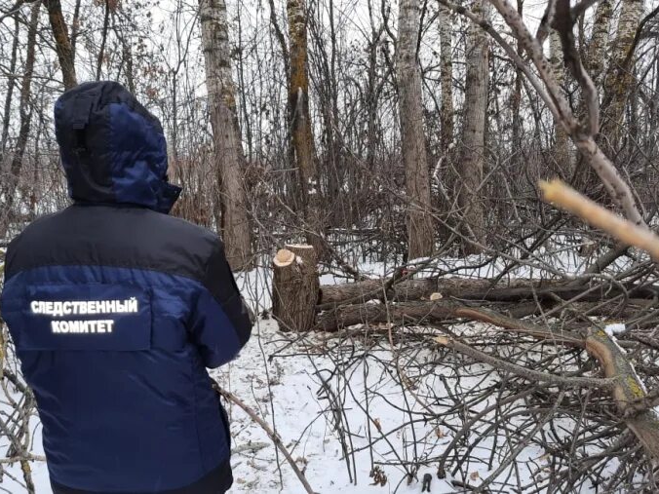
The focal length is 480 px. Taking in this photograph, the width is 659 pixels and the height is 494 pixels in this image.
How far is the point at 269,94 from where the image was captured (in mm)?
7705

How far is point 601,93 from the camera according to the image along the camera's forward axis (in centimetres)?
607

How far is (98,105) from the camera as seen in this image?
1313 millimetres

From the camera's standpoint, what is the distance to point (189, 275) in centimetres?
134

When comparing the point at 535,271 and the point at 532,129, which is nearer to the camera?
the point at 535,271

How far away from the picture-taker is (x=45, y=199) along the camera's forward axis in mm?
6157

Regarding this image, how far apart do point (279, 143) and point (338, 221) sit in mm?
1535

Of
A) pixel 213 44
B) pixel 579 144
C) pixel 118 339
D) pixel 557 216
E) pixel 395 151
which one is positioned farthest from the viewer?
pixel 395 151

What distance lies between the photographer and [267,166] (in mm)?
5856

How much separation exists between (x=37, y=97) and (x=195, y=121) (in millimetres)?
2451

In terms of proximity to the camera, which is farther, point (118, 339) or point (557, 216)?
point (557, 216)

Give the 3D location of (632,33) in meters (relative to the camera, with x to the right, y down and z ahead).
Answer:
(3.60, -2.54, 5.72)

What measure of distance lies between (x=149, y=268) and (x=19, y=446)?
1048 mm

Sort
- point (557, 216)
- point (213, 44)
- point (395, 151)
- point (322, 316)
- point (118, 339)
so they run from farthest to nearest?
point (395, 151)
point (213, 44)
point (322, 316)
point (557, 216)
point (118, 339)

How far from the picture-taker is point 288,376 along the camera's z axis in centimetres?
370

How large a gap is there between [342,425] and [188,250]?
6.44ft

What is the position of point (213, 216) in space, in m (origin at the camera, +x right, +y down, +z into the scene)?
(-1.20, -0.31, 4.94)

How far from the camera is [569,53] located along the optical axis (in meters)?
0.52

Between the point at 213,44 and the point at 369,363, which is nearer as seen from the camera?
the point at 369,363

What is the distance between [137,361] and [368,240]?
4.39 m

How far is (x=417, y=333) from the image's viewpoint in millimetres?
3497

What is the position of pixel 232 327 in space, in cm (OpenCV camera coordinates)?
(-30, 25, 147)

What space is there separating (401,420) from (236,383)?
128 cm
